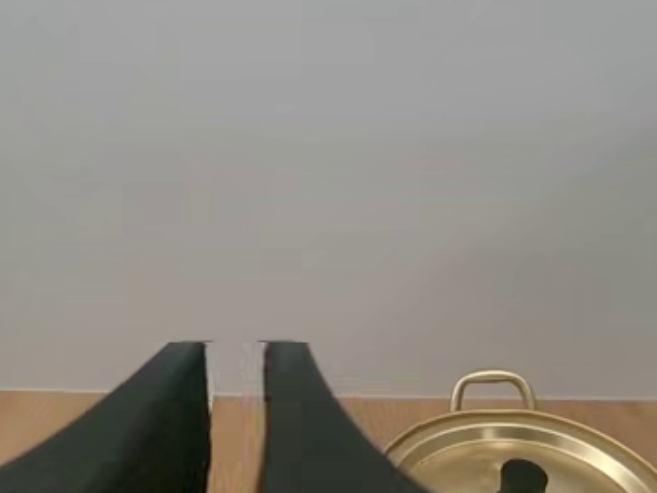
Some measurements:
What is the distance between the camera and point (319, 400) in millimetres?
about 101 millimeters
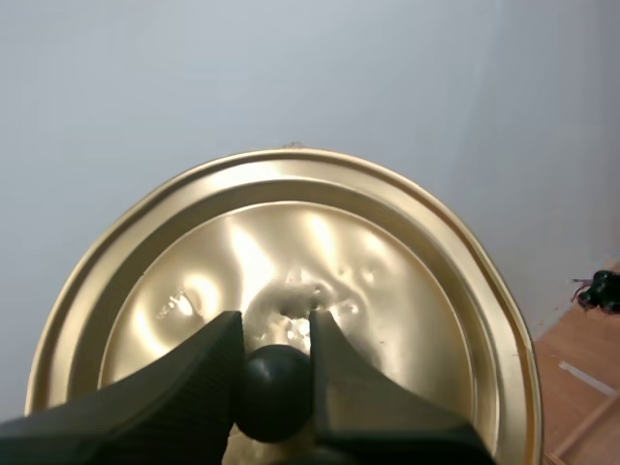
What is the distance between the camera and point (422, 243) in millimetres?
about 146 millimeters
